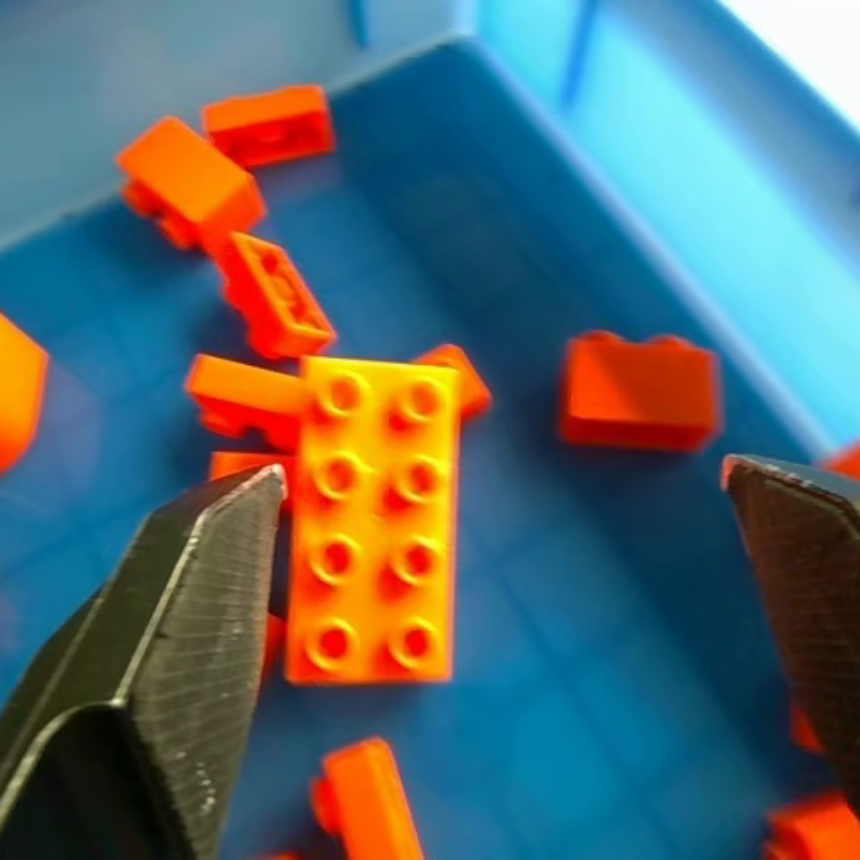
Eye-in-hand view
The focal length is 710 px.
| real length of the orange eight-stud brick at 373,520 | 6.3 cm |
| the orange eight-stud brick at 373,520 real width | 3.2 cm |
